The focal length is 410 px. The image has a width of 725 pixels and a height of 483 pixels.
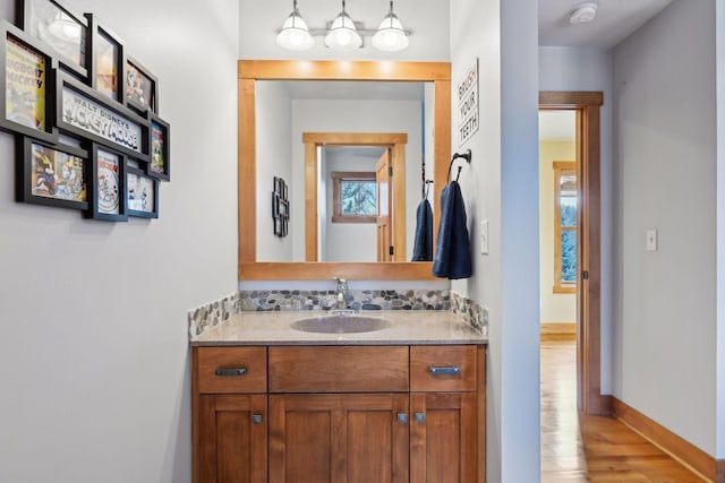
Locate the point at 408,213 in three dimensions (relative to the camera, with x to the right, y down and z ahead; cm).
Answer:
(24, -15, 213)

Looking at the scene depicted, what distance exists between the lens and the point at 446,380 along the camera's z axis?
152cm

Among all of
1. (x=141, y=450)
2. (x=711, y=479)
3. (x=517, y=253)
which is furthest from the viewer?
(x=711, y=479)

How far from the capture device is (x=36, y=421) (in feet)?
2.54

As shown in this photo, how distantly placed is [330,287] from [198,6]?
131 centimetres

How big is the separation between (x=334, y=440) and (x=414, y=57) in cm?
181

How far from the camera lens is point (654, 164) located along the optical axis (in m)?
2.29

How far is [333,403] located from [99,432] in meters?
0.77

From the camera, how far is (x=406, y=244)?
2113mm

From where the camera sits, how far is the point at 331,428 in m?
1.51

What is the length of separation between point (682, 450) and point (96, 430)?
257 cm

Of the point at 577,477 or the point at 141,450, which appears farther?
the point at 577,477

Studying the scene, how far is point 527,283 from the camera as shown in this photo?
1364mm

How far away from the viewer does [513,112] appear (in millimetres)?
1365

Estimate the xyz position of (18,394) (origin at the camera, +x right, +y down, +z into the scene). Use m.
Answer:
(-0.61, 0.27, 0.73)

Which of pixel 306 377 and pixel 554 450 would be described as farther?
pixel 554 450

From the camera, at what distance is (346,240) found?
2111 millimetres

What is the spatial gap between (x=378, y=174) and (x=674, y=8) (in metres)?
1.77

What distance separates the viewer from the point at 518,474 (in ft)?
4.50

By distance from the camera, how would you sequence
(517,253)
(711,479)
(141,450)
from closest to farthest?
(141,450)
(517,253)
(711,479)

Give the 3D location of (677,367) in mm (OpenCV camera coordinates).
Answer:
(1623, 647, 2113)

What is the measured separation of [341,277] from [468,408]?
2.80 ft

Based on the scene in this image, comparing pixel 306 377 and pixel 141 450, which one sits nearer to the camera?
pixel 141 450
